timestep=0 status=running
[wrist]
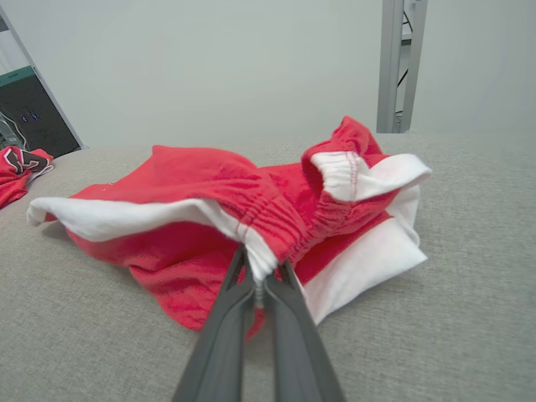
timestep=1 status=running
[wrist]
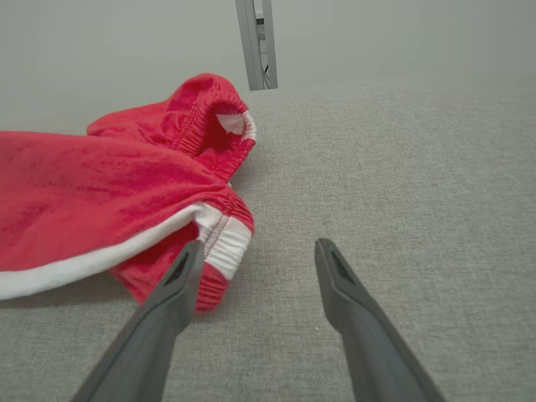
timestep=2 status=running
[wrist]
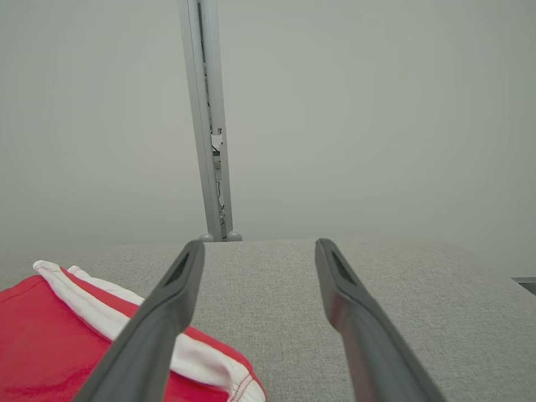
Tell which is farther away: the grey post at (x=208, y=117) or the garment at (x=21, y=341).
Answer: Seen from the camera, of the grey post at (x=208, y=117) and the garment at (x=21, y=341) the further one is the grey post.
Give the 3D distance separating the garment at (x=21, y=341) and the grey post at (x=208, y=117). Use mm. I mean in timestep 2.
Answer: Straight-line distance, the garment at (x=21, y=341) to the grey post at (x=208, y=117): 529 mm.
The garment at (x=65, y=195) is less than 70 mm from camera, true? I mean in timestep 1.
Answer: no
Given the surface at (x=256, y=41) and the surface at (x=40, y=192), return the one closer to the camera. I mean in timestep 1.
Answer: The surface at (x=256, y=41) and the surface at (x=40, y=192) differ in depth, and the closer of them is the surface at (x=40, y=192).
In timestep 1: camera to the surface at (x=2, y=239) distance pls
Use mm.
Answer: The distance from the camera to the surface at (x=2, y=239) is 157 mm.
